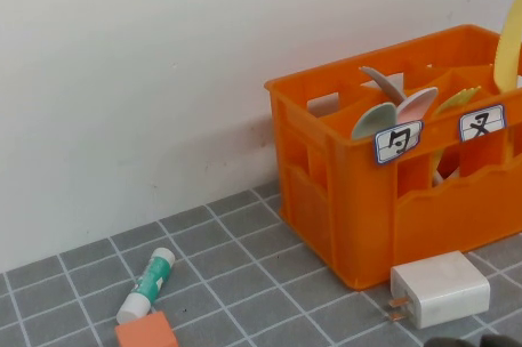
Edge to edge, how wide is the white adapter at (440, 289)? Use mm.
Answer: About 66 mm.
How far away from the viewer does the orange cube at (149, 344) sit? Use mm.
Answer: About 465 mm.
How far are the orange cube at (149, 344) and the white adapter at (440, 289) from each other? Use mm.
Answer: About 207 mm.
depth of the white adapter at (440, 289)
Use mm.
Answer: About 487 mm.
